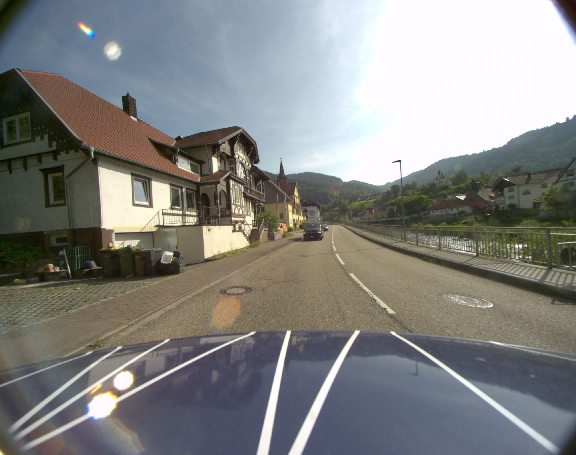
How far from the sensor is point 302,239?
78.5ft

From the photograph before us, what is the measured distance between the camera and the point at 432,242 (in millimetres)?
11469

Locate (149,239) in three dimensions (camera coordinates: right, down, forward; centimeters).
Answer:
(-736, 53, 1065)

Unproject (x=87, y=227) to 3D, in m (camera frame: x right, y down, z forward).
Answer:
(-8.05, -0.09, 8.09)

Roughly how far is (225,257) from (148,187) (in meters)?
5.22

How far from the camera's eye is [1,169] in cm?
900

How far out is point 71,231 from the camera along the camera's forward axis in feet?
26.7

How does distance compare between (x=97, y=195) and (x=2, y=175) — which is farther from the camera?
(x=2, y=175)

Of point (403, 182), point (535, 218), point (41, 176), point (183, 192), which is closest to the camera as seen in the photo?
point (41, 176)

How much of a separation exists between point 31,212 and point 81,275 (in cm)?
465

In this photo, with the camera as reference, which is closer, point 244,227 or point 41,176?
point 41,176

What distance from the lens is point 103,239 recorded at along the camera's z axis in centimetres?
805

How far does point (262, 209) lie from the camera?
50.8 metres

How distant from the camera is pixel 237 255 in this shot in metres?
11.8

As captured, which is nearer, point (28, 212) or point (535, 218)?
point (28, 212)

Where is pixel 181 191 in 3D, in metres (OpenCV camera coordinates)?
(-6.67, -2.39, 12.53)

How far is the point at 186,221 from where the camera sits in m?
12.8

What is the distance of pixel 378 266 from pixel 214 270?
6.83 m

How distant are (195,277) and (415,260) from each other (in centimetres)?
1021

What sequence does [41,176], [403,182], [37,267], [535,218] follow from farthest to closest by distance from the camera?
[535,218] → [403,182] → [41,176] → [37,267]

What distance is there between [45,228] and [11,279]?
2385 millimetres

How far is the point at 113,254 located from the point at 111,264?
0.33 metres

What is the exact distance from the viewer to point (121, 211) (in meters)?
8.89
